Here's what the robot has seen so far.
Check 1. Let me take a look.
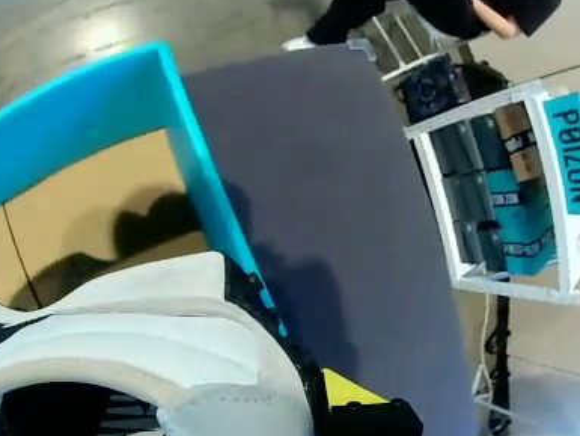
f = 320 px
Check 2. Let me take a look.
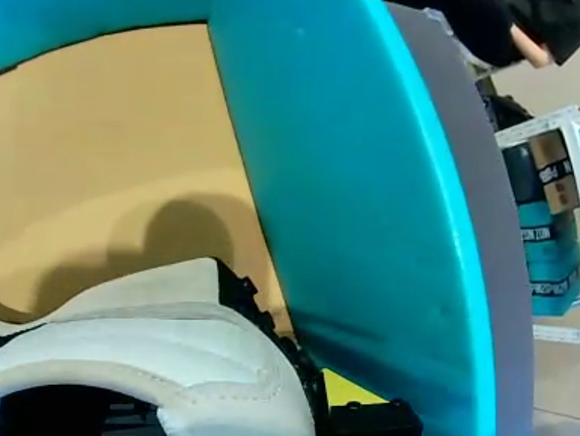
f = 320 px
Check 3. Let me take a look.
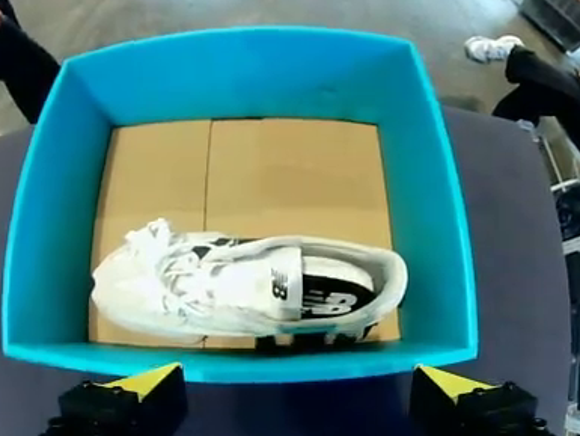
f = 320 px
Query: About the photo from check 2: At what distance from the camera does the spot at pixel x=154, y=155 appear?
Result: 17.5 centimeters
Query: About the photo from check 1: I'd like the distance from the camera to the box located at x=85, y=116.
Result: 22.4 centimeters
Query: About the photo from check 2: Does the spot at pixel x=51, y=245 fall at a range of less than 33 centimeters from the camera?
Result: yes
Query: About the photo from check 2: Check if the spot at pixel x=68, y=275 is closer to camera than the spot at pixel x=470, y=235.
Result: no
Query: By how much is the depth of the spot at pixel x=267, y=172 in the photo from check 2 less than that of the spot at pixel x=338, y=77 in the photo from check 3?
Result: 15.8 centimeters
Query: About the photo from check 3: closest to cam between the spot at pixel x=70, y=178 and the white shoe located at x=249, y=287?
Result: the white shoe located at x=249, y=287
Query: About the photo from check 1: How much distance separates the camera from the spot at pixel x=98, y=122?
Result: 24.5 centimeters
